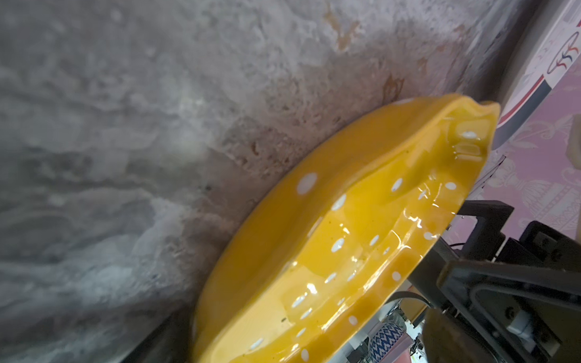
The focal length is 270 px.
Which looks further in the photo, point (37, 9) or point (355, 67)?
point (355, 67)

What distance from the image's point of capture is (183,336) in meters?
0.095

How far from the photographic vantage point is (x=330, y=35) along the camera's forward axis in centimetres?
6.8

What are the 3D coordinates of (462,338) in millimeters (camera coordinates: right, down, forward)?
(49, 42, 75)

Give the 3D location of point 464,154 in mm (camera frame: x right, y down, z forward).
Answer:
(90, -13, 133)

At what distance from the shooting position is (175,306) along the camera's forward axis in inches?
3.77

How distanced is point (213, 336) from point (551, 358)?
15.0 centimetres

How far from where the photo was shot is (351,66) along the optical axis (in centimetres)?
7.9

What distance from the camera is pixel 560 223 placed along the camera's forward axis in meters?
0.458

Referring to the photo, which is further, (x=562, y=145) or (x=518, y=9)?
(x=562, y=145)

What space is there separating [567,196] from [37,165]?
0.659 meters

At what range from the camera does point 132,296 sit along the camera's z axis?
79mm

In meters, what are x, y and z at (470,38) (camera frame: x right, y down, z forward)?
(0.084, -0.062, 0.117)

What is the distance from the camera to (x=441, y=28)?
0.321 ft

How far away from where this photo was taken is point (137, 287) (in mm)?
79

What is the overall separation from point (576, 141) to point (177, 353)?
0.773ft

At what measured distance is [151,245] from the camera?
72 mm

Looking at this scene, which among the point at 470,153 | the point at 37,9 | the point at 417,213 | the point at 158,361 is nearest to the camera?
the point at 37,9

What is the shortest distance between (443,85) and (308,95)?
0.092 metres

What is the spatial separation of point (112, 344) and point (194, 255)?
3.5 centimetres

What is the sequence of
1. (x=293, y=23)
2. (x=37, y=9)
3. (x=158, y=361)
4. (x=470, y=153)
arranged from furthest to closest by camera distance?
(x=470, y=153) > (x=158, y=361) > (x=293, y=23) > (x=37, y=9)

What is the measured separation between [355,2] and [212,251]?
0.081m
